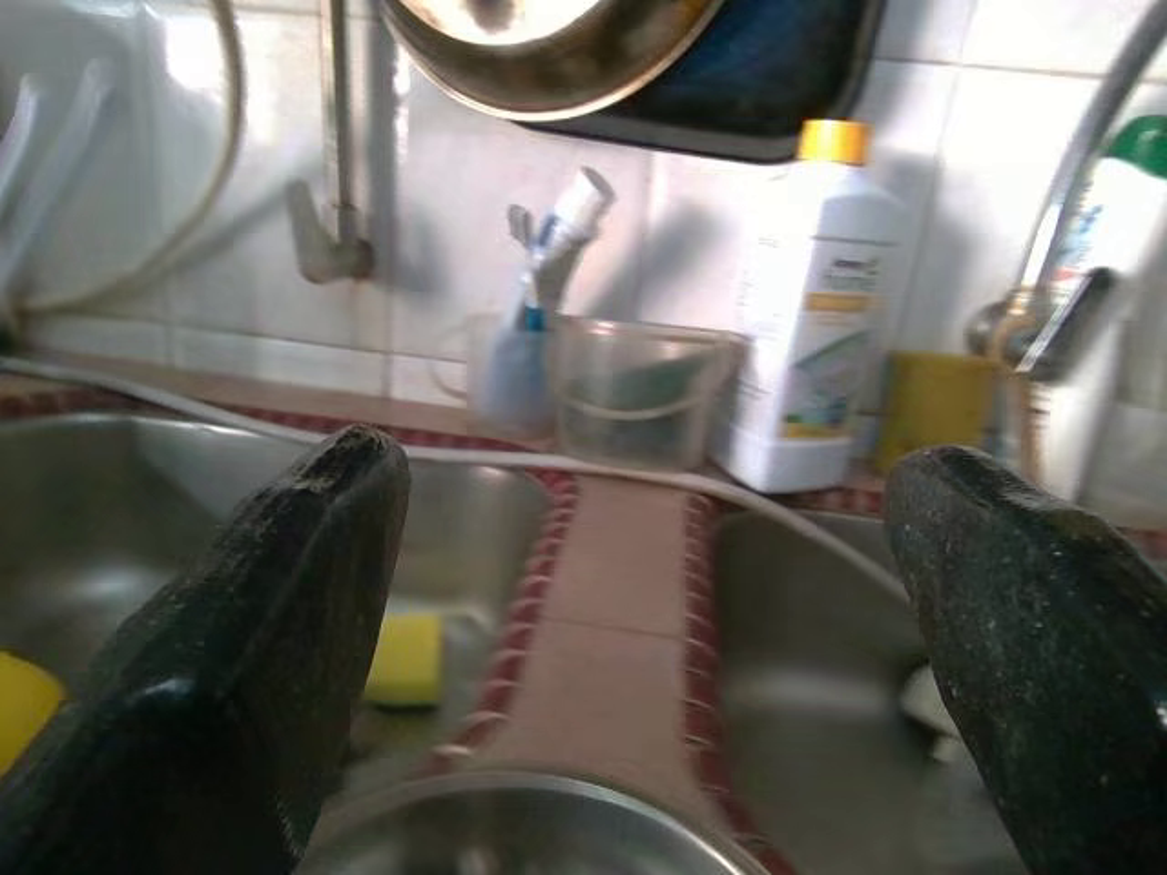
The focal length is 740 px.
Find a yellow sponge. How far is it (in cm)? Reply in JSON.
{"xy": [407, 660], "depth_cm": 48.9}
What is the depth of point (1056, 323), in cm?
43.9
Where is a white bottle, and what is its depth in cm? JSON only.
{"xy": [815, 259], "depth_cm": 42.8}
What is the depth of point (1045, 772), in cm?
6.8
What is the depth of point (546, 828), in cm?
20.8
